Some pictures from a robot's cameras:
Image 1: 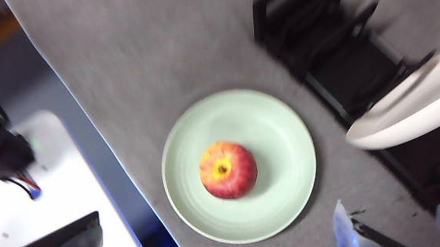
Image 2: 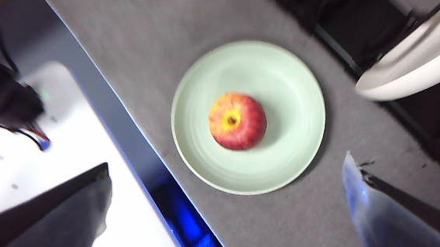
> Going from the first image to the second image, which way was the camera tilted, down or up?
Down.
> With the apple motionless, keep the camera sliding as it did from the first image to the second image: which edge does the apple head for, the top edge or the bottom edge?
The top edge.
